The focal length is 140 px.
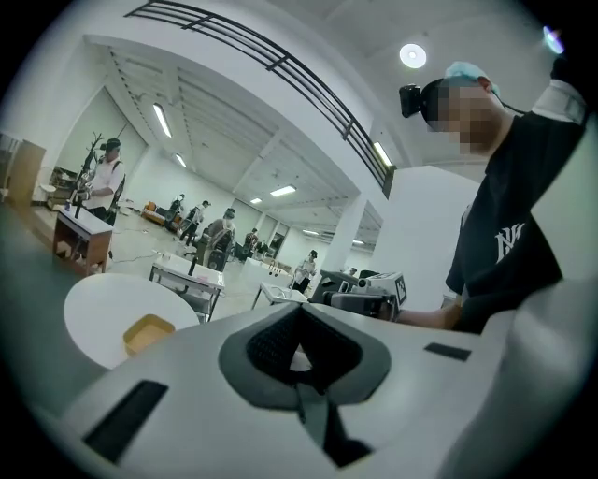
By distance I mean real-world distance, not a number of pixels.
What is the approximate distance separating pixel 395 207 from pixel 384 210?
0.817 ft

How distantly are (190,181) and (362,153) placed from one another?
569.3cm

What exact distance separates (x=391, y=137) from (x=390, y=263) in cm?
362.4

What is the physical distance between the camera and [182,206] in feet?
14.331

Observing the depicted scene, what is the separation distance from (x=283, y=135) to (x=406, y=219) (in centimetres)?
253.3

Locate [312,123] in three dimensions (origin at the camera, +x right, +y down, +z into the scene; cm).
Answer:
(17.2, -142.1, 147.2)

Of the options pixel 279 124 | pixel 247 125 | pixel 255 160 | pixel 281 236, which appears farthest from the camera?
pixel 281 236

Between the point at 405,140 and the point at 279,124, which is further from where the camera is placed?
the point at 405,140

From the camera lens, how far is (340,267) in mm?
2055

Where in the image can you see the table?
[102, 304]

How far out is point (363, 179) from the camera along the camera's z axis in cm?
209.8

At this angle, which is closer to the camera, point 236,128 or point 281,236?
point 236,128

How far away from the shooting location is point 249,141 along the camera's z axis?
2.348 meters

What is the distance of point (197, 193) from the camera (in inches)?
178.72

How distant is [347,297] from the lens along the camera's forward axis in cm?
19.7

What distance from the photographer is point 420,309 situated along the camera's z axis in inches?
64.00

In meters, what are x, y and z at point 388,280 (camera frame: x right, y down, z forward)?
(0.169, 0.081, 0.236)

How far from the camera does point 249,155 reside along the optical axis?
286.0 centimetres
